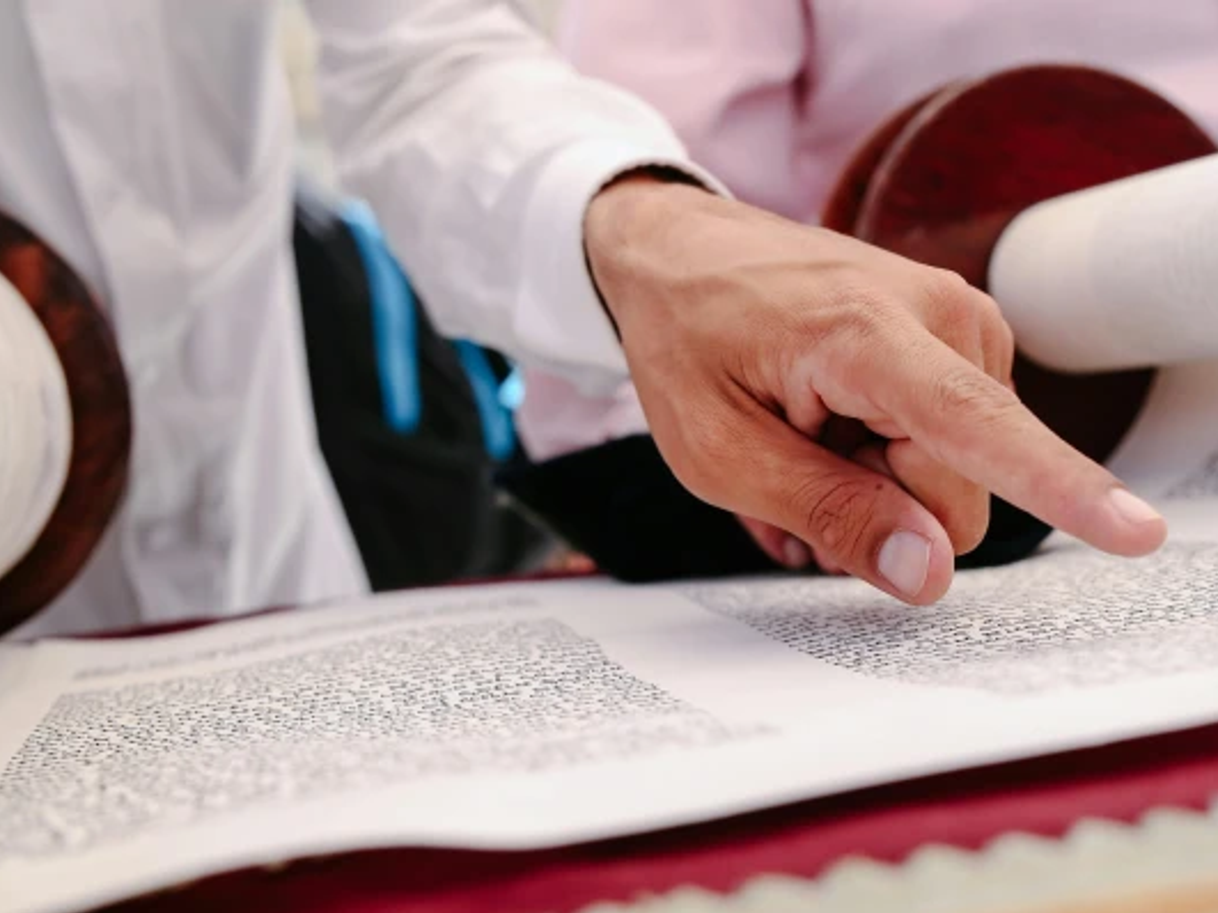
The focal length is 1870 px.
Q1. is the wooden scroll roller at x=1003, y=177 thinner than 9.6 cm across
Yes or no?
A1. No

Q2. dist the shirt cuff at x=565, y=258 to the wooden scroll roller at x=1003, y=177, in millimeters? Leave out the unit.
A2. 140

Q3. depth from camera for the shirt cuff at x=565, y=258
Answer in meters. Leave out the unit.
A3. 0.557

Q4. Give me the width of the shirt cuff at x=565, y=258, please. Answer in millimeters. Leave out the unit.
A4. 73

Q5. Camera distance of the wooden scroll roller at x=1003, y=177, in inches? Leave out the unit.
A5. 23.1

